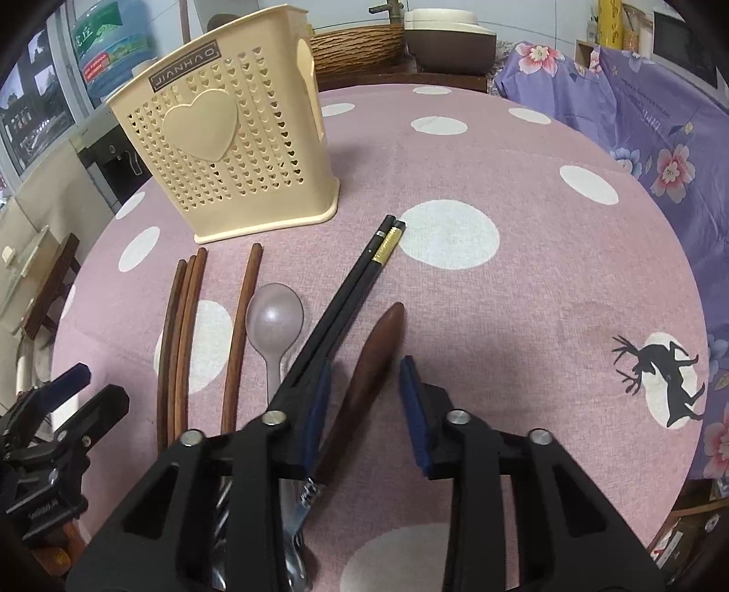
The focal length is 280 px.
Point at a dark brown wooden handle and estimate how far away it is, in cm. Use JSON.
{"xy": [381, 348], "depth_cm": 13.4}
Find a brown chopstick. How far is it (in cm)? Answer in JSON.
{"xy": [228, 414], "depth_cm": 12.3}
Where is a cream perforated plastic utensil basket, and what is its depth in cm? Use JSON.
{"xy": [223, 122], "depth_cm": 12.9}
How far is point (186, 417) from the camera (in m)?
0.13
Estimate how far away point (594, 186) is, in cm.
19.7
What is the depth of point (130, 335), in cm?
16.8
